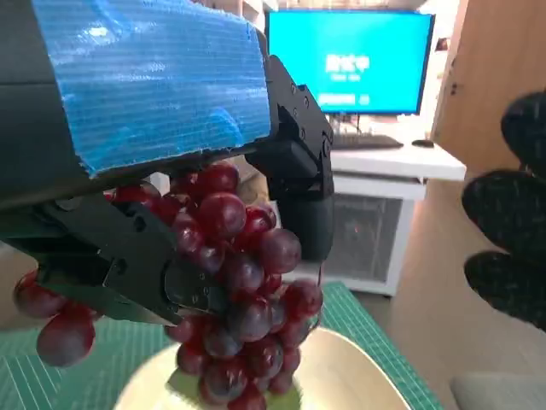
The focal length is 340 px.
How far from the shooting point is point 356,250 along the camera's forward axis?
5.466 ft

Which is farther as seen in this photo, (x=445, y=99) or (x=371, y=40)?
(x=445, y=99)

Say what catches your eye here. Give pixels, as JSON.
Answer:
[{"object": "grapes", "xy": [235, 308]}]

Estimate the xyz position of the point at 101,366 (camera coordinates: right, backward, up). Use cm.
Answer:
(-18.7, -36.4, -17.5)

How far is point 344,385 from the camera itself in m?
0.321

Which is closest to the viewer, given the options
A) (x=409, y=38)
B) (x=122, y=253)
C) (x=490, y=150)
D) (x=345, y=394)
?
(x=122, y=253)

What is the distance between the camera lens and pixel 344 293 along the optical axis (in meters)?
0.508

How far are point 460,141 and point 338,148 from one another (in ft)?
8.601

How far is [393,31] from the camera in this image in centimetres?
122.6

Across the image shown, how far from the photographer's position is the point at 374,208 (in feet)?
5.225

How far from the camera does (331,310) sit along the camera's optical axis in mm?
469

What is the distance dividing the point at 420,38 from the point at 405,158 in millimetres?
449

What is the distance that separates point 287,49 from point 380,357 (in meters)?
1.143

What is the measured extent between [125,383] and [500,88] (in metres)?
3.734

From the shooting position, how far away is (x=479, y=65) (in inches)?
121.64

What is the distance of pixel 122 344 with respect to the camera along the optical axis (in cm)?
39.6

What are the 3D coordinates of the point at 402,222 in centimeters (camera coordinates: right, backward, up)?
(61.8, -158.3, -7.3)

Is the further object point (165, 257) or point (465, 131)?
point (465, 131)
